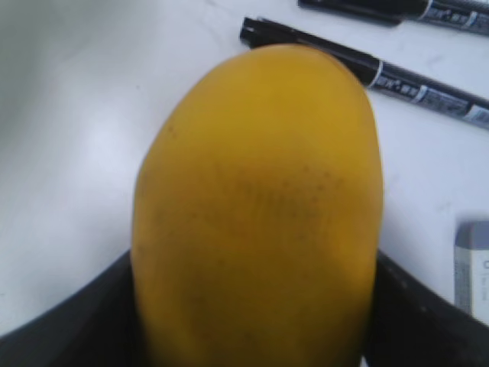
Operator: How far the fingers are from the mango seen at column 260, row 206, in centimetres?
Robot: 5.1 cm
